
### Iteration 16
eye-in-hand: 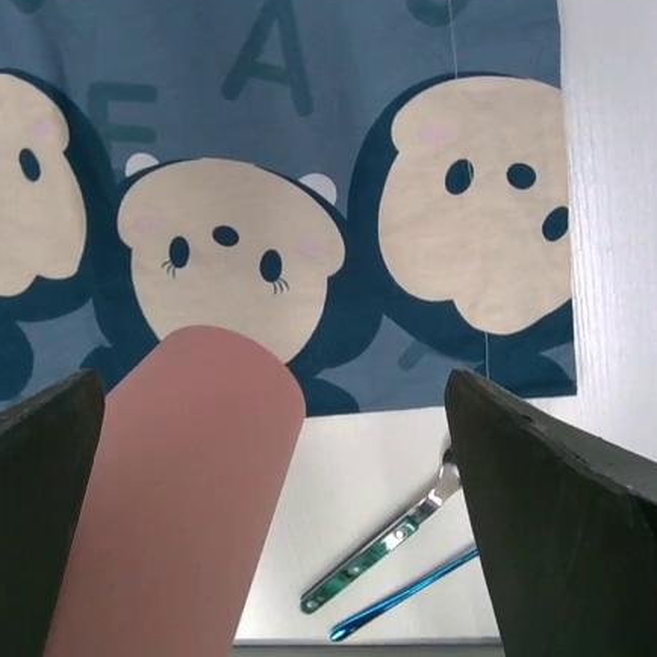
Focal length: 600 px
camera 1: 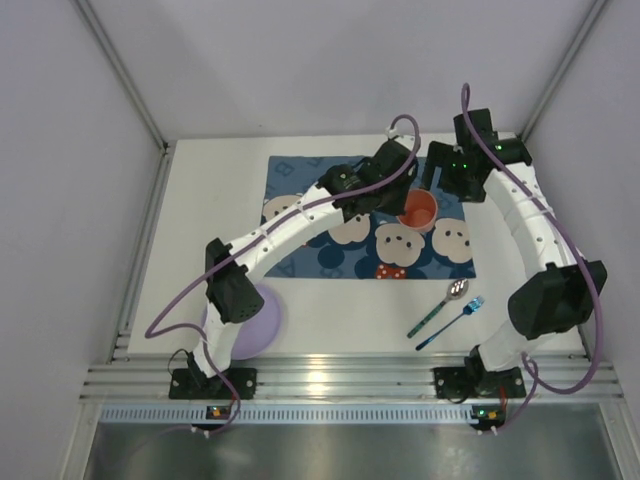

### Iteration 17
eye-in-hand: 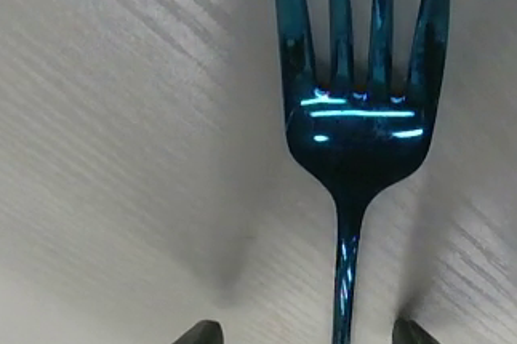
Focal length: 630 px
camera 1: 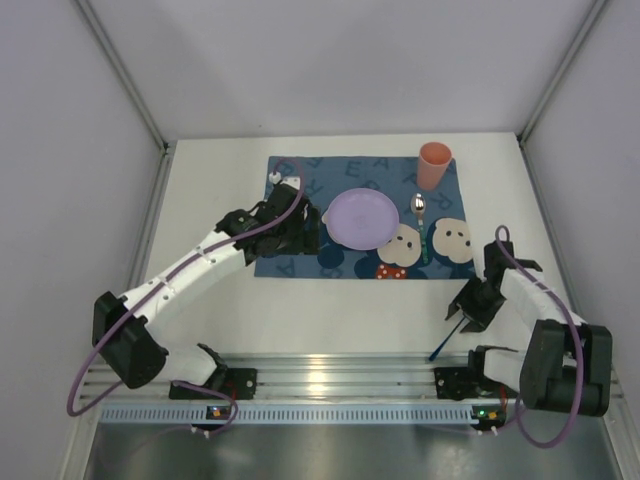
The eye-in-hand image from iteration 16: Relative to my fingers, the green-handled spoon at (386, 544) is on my right.
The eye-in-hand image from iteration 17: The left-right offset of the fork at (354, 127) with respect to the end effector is 0.9 cm right.
